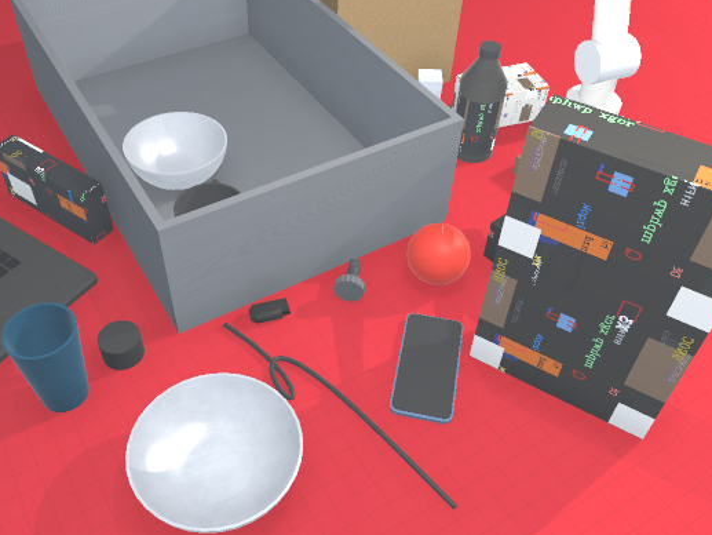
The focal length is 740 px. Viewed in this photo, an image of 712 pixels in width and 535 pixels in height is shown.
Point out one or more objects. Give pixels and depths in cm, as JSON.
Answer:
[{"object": "phone", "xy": [427, 368], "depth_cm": 84.9}, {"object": "bolt", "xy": [350, 283], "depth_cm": 89.8}]

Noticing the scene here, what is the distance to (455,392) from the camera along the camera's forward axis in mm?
830

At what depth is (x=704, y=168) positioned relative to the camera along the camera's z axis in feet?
1.99

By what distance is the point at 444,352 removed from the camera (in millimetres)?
866

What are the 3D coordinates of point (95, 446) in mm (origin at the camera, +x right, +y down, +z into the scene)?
(-274, 188, 770)

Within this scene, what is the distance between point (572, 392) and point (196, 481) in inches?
16.28

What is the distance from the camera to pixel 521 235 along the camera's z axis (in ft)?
2.35

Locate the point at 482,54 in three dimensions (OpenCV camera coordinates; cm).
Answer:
(17.4, -29.3, 101.8)

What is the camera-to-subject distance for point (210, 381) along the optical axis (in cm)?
78.3

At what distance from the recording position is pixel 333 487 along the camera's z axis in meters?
0.75

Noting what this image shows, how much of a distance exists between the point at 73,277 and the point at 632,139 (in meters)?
0.66

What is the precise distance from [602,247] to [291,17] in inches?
28.31

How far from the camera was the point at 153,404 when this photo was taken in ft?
2.47

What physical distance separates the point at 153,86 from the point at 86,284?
45.8cm

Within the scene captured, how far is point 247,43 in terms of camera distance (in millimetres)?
1334
